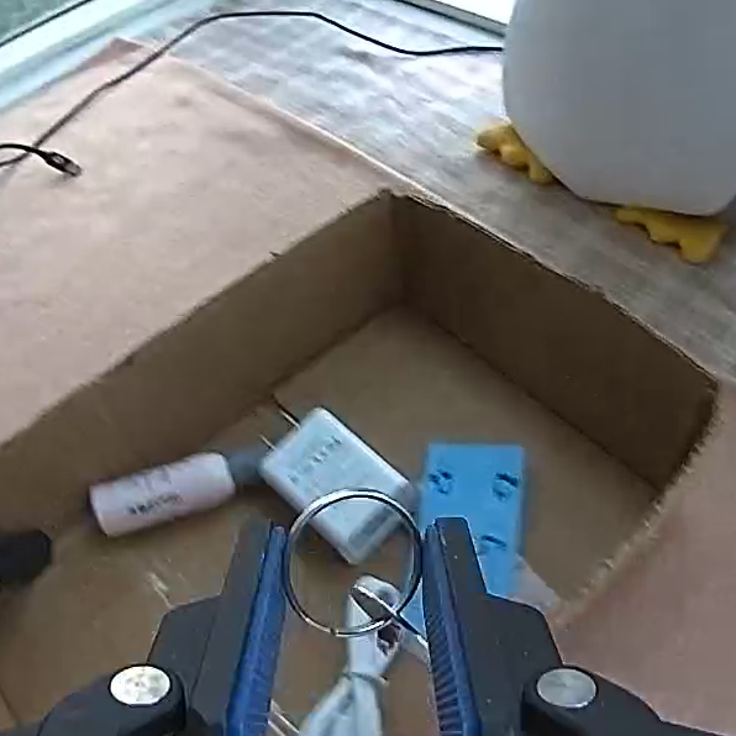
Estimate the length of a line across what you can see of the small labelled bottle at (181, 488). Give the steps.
Physical size ~ 6.7 cm
Edges: (94, 515), (258, 465)
Size in the image = sqrt((258 - 94)**2 + (515 - 465)**2) = 171 px
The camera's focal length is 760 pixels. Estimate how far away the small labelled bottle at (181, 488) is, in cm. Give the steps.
Depth = focal length * physical size / size in the image = 760 * 6.7 / 171 = 29.8 cm
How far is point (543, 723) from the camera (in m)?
0.073
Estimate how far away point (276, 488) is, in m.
0.277
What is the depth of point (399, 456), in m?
0.301
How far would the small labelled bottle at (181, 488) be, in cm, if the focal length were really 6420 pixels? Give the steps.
Depth = focal length * physical size / size in the image = 6420 * 6.7 / 171 = 251.5 cm
